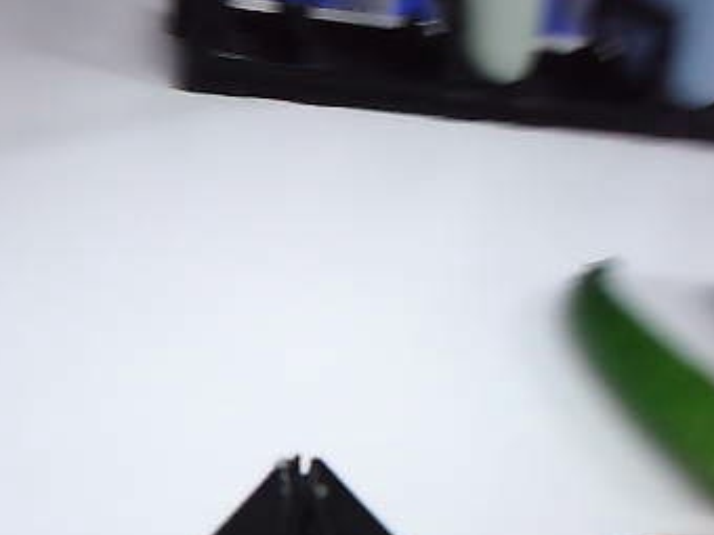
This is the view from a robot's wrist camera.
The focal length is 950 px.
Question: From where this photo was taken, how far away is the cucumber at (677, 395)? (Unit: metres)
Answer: I'd estimate 0.345 metres.

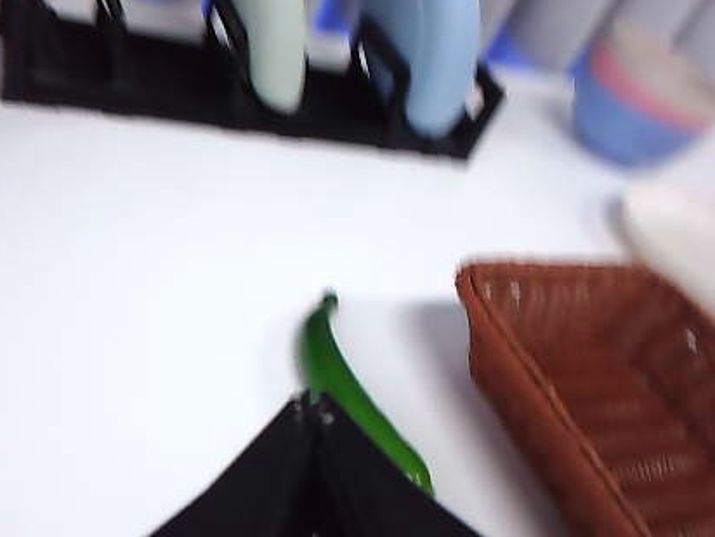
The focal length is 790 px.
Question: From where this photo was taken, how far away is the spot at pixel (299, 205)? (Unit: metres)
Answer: I'd estimate 0.565 metres.

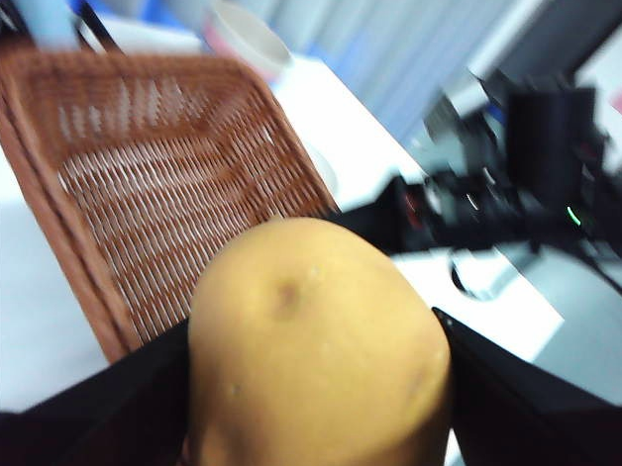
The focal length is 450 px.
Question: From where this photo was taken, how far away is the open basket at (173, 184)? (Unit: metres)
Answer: I'd estimate 0.370 metres.

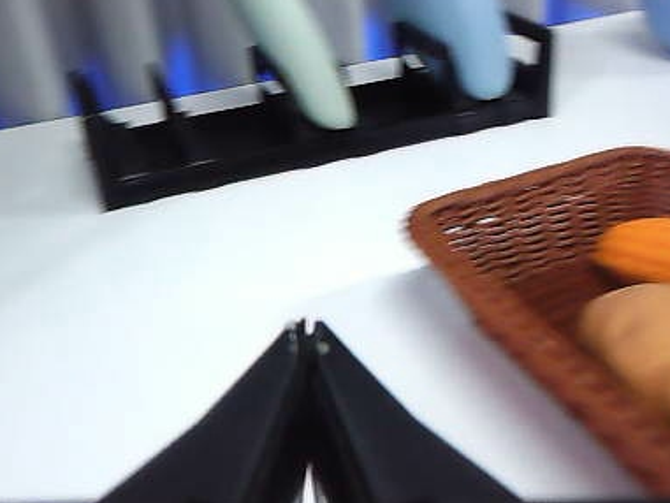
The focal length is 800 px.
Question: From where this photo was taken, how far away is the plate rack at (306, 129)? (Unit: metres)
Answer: I'd estimate 0.638 metres.

